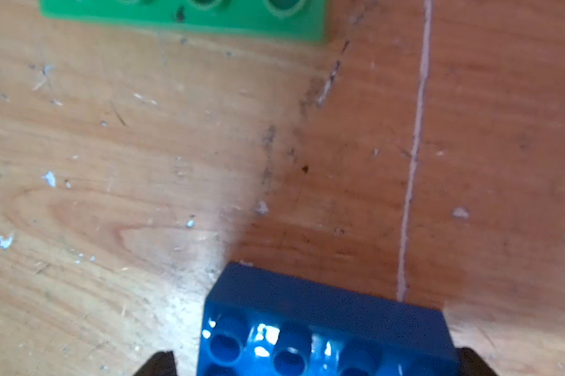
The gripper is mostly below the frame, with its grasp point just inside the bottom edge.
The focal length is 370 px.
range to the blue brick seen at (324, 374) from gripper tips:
0.4 cm.
